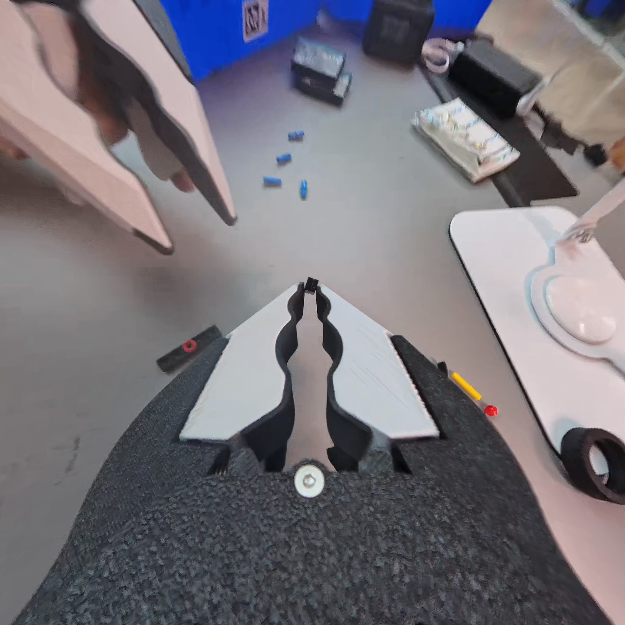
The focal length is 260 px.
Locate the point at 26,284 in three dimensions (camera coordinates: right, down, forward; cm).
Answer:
(-18.0, -1.8, 16.5)

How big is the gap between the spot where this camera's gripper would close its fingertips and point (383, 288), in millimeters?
83

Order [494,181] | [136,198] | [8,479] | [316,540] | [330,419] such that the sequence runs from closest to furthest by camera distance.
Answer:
1. [316,540]
2. [330,419]
3. [136,198]
4. [8,479]
5. [494,181]

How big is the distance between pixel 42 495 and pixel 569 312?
37.1 centimetres

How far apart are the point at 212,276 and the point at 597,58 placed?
4186 millimetres

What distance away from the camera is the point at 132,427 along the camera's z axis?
0.213 ft

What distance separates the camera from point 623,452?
0.566 feet

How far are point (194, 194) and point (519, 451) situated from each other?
307 mm

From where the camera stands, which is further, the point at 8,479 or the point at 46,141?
the point at 8,479

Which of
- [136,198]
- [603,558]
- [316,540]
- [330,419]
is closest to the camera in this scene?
[316,540]

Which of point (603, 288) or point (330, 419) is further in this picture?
point (603, 288)

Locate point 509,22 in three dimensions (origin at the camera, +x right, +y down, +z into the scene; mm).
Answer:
(1771, -2605, 2357)

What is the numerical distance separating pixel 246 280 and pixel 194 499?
15.8cm

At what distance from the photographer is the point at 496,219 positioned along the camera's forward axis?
10.26 inches

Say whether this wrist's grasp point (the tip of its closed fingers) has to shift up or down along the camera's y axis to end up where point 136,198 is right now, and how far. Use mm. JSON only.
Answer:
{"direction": "up", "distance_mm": 30}

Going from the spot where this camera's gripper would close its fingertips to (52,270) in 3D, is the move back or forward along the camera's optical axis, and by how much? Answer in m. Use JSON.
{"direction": "forward", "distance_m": 0.019}

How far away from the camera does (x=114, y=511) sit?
0.05m

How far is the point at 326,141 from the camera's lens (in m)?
0.27

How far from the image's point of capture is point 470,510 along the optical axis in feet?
0.16

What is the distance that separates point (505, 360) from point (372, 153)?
0.23 meters

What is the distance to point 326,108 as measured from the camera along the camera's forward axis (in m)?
0.29

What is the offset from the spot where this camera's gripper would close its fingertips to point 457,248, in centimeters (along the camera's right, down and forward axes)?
(13.2, -4.4, 8.6)

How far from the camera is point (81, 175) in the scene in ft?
0.31

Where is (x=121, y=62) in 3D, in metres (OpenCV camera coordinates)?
(-0.082, -0.107, 0.112)

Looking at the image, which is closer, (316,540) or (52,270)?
(316,540)

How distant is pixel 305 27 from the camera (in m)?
0.34

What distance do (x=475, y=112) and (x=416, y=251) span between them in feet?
0.86
